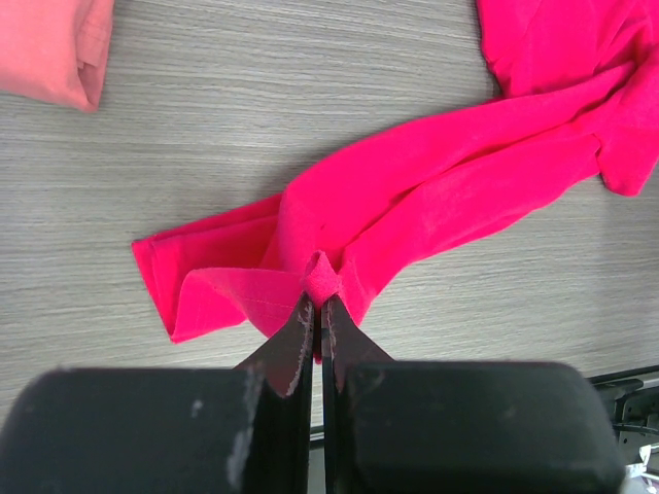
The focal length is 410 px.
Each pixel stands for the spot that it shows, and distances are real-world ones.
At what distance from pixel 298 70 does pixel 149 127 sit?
4.40 inches

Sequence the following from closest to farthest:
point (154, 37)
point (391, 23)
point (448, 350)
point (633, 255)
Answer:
point (154, 37), point (391, 23), point (448, 350), point (633, 255)

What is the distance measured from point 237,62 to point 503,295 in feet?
1.021

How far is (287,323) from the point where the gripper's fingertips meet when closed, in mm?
42

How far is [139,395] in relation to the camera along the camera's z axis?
32 mm

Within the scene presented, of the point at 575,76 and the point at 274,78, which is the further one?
the point at 575,76

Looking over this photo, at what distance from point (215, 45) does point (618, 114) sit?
343 millimetres

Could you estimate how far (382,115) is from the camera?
32.1 cm

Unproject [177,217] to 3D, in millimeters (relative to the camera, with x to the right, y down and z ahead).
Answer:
(-108, -22, 284)

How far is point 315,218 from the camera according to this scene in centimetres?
29.8

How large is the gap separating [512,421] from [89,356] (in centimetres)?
31.5

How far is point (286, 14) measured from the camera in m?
0.285

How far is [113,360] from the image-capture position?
286 millimetres

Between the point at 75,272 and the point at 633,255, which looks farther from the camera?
the point at 633,255

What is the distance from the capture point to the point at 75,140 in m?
0.257

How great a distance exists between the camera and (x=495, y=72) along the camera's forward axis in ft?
1.119

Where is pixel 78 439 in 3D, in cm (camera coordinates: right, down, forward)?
(-1.9, 1.4, 3.0)

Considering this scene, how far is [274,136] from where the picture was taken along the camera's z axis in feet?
0.973

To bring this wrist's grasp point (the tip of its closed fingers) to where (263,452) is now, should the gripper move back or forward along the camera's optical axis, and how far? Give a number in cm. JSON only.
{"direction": "back", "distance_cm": 11.1}

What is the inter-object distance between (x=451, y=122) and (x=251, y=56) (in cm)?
15.9

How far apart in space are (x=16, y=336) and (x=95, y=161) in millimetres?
127

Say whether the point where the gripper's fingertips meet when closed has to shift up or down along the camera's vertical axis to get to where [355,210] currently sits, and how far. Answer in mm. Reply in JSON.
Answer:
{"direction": "up", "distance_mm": 48}

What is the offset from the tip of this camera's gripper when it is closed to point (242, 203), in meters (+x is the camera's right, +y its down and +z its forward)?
(-0.061, -0.052, 0.148)

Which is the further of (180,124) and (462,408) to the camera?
(180,124)

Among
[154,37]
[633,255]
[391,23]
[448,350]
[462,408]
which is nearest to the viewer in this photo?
[462,408]

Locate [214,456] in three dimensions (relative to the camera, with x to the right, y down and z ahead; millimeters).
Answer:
(-8, 15, 29)

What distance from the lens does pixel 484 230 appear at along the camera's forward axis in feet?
1.172
